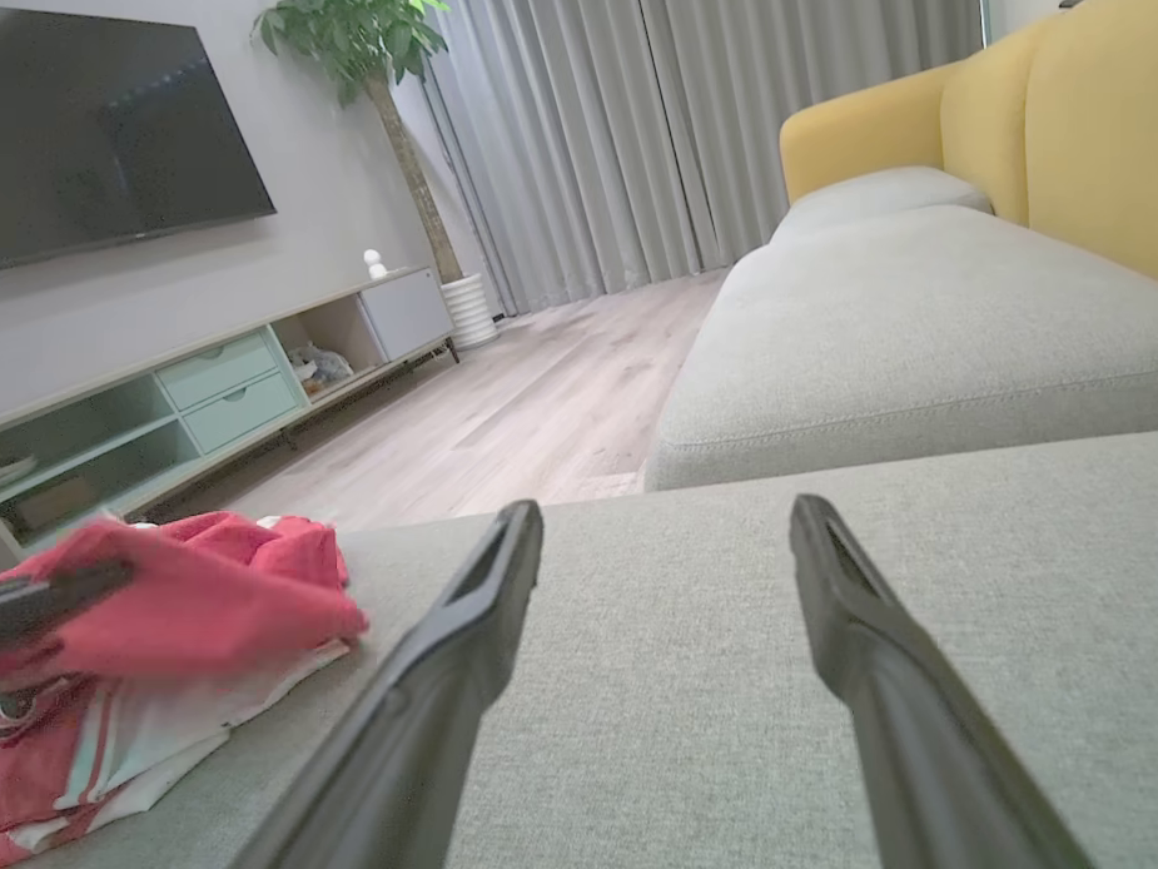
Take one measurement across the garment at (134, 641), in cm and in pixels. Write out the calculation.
True size ≈ 12.0 cm
Endpoints: (87, 527), (188, 771)
Size in pixels = sqrt((188 - 87)^2 + (771 - 527)^2) = 264 px
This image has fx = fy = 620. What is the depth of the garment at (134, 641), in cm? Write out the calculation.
Depth = focal length * true size / size in pixels = 620 * 12.0 / 264 = 28.2 cm
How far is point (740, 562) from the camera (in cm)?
30.8
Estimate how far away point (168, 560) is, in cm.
27.1
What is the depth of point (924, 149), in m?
2.331
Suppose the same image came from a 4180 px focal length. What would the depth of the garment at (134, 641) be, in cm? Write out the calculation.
Depth = focal length * true size / size in pixels = 4180 * 12.0 / 264 = 190.0 cm
